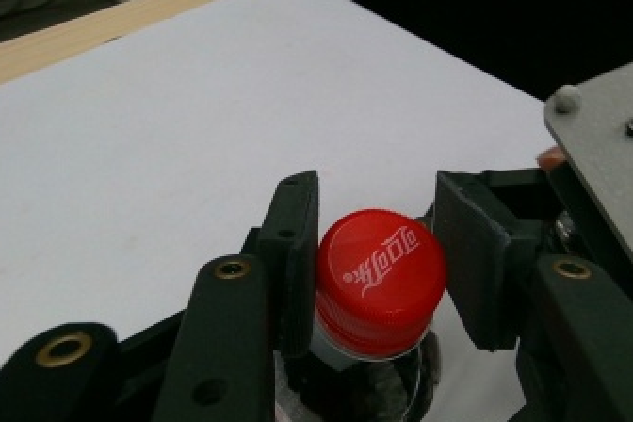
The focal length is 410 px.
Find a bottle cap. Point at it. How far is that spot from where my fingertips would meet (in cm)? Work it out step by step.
Where the fingertips would meet: pixel (385, 211), depth ~ 11.2 cm
Bottle cap: pixel (381, 277), depth ~ 9.0 cm
Ahead = object depth - fingertip depth = 9.0 - 11.2 = -2.2 cm
Right of the fingertips ~ -0.3 cm
Down from the fingertips ~ 1.4 cm
Total distance = sqrt(ahead**2 + right**2 + down**2) = sqrt((-2.2)**2 + (-0.3)**2 + 1.4**2) = 2.6 cm
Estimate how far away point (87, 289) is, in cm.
25.9
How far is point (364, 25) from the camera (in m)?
0.489
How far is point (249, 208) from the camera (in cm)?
31.3
